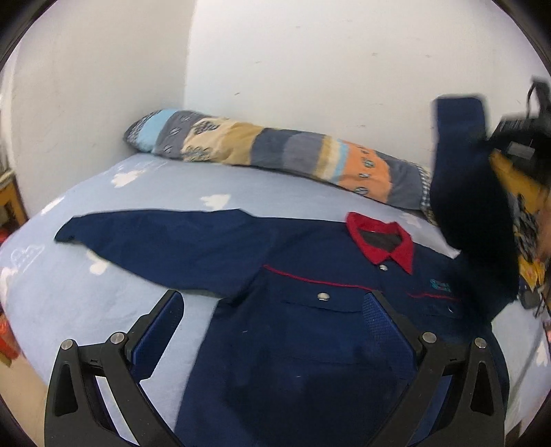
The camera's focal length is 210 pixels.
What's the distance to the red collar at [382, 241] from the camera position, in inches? 17.6 inches
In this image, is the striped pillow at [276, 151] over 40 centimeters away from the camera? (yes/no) yes
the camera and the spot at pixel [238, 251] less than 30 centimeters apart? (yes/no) no
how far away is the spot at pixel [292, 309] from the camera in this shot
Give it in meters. 0.287 meters
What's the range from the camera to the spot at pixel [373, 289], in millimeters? 329 millimeters
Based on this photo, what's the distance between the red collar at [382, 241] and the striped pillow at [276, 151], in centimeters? 43.7 centimeters
